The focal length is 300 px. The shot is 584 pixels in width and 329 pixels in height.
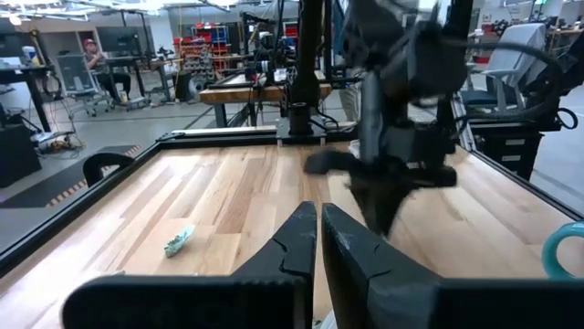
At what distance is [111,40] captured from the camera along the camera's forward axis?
4177 mm

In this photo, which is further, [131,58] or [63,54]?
[131,58]

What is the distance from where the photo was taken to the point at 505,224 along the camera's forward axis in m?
0.391

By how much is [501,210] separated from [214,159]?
55.1 centimetres

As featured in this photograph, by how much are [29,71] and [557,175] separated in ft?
16.710

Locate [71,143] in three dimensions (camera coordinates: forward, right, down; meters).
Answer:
(3.360, -2.560, -0.281)

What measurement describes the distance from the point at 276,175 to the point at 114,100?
4681 millimetres

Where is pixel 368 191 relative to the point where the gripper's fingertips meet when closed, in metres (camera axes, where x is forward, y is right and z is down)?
(0.232, 0.075, 0.009)

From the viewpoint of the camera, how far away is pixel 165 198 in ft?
1.688

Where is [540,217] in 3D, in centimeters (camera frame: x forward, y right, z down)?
(40.1, 33.8, 6.8)

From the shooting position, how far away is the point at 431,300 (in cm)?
3.7

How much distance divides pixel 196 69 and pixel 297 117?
3.263m

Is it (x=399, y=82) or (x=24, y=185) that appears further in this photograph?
(x=24, y=185)

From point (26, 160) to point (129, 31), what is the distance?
7.636 feet

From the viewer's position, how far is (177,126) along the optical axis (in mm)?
3526

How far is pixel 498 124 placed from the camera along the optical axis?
71.0cm

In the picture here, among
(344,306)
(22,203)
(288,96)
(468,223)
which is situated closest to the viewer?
(344,306)

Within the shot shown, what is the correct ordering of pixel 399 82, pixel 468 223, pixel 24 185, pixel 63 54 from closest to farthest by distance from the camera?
pixel 399 82, pixel 468 223, pixel 24 185, pixel 63 54

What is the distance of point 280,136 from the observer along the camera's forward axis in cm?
73.5

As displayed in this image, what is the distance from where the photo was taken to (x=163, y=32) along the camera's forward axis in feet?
13.553

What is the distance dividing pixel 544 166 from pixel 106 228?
2818mm

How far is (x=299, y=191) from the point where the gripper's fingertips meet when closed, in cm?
40.5

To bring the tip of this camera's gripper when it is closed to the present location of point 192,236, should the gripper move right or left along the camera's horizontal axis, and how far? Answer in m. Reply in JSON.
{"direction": "left", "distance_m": 0.152}

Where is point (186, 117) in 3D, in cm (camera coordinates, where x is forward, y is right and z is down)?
(393.1, -143.6, -66.6)

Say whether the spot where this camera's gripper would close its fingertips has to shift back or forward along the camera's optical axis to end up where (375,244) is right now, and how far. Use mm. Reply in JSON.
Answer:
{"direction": "back", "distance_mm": 36}

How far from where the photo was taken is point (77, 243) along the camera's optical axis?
40.5 centimetres

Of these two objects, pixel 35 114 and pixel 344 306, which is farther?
pixel 35 114
